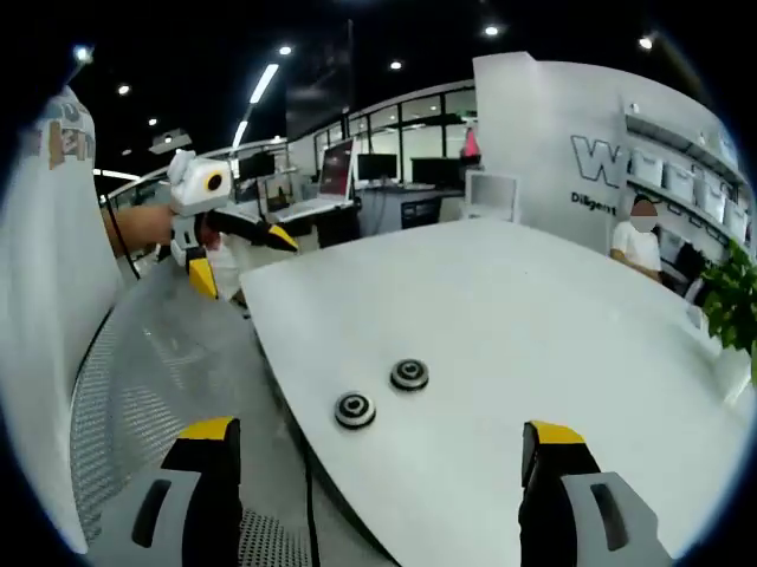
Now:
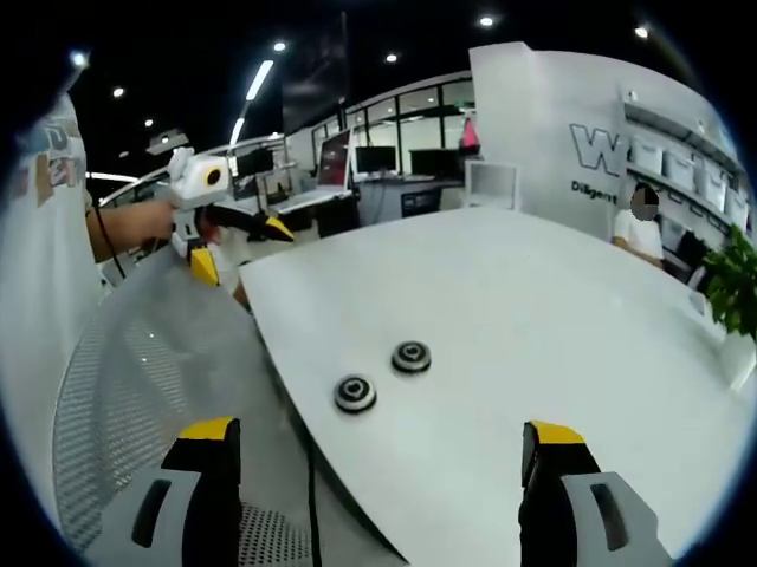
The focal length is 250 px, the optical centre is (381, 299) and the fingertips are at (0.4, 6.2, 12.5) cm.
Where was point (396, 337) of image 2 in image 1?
[395, 354]
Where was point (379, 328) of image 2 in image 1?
[378, 342]
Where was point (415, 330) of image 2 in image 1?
[414, 346]
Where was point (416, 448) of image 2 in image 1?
[415, 463]
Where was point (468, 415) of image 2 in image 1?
[466, 430]
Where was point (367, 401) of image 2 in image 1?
[366, 418]
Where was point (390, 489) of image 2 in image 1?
[389, 503]
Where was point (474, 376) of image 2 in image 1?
[472, 392]
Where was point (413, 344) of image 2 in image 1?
[411, 362]
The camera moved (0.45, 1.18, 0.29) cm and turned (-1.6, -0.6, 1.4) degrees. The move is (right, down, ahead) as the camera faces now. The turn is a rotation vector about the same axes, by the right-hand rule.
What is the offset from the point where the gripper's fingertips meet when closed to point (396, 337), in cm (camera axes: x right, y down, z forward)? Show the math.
Match in image 1: (395, 354)
Lens distortion: small
Corrected for the turn = (395, 354) rotated by (1.6, 0.6, -1.4) degrees = (399, 346)
Parallax in y = 346 - 337 = 9 px, too small to triangulate
Depth ≈ 32.4 cm
Right of the camera = (x - centre x) × depth / focal length = (396 - 381) × 32.4 / 250 = 1.9 cm
Down from the camera = (y - centre y) × depth / focal length = (337 - 299) × 32.4 / 250 = 4.9 cm
Offset = (right, down, depth) - fingertips = (1.9, 4.9, 32.4) - (0.4, 6.2, 12.5) = (1.5, -1.3, 19.9) cm
Between the fingers? no
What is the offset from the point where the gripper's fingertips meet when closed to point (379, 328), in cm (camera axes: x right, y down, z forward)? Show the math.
Match in image 1: (378, 342)
Lens distortion: small
Corrected for the turn = (378, 342) rotated by (1.6, 0.6, -1.4) degrees = (382, 335)
Parallax in y = 335 - 328 = 7 px, too small to triangulate
Depth ≈ 34.1 cm
Right of the camera = (x - centre x) × depth / focal length = (379 - 381) × 34.1 / 250 = -0.3 cm
Down from the camera = (y - centre y) × depth / focal length = (328 - 299) × 34.1 / 250 = 4.0 cm
Offset = (right, down, depth) - fingertips = (-0.3, 4.0, 34.1) - (0.4, 6.2, 12.5) = (-0.7, -2.2, 21.6) cm
Between the fingers? no
